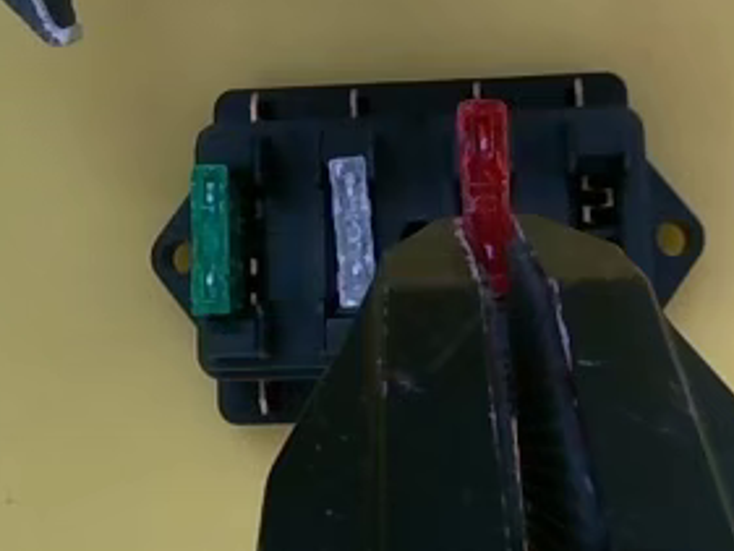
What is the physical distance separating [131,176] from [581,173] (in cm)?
7.0

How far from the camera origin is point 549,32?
0.523ft

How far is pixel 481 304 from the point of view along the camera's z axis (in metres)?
0.077

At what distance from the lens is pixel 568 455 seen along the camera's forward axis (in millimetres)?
66

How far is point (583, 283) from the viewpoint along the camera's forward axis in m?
0.077

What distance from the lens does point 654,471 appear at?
6.4 cm

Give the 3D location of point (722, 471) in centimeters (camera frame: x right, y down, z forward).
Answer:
(2.2, 1.2, 6.5)

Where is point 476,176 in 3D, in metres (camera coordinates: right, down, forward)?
(0.011, -0.010, 0.102)

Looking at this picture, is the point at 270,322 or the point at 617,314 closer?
the point at 617,314

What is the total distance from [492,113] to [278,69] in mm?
64

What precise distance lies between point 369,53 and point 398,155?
29 mm

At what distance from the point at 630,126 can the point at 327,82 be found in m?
0.050

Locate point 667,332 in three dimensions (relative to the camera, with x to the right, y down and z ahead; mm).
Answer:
(21, 4, 73)

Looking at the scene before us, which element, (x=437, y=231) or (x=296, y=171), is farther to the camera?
(x=296, y=171)

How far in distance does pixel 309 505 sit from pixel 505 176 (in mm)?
48

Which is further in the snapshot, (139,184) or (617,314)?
(139,184)

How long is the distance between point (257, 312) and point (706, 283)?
0.069 m

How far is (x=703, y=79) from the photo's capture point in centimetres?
15.7

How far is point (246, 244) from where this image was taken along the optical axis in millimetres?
136

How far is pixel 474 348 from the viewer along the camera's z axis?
0.072 m

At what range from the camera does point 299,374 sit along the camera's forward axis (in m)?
0.142
